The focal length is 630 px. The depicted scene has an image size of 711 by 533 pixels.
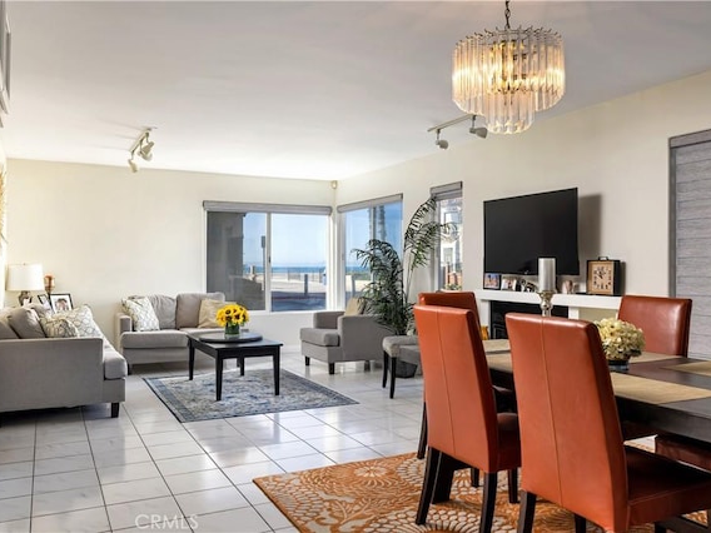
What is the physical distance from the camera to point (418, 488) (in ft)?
10.5

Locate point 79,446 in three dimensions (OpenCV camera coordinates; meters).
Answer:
(-1.77, 1.15, 4.04)

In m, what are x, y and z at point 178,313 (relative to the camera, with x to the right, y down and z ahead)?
(-2.18, 0.58, 7.75)

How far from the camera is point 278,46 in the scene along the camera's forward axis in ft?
11.7

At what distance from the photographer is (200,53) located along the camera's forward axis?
3.69 meters

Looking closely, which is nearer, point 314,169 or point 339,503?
point 339,503

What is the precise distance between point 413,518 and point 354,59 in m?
2.58

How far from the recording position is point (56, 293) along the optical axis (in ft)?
24.5

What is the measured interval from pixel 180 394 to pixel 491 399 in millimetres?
3906

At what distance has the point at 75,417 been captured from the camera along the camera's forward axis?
4.81 m

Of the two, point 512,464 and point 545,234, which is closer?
point 512,464

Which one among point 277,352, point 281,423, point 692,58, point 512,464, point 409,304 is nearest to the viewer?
point 512,464

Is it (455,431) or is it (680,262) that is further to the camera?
(680,262)

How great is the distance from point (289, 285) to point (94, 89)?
4905 mm

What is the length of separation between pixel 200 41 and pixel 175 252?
5.00 meters

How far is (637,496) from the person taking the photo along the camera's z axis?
75.1 inches

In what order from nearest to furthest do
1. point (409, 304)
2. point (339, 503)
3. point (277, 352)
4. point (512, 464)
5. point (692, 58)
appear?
point (512, 464)
point (339, 503)
point (692, 58)
point (277, 352)
point (409, 304)

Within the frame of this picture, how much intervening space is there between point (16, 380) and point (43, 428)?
39cm

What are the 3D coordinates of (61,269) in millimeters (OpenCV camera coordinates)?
(-3502, 37, 7542)

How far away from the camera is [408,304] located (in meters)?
6.81

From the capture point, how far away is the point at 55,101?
4.80 metres

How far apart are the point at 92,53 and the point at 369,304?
4.19 metres

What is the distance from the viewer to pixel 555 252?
503cm
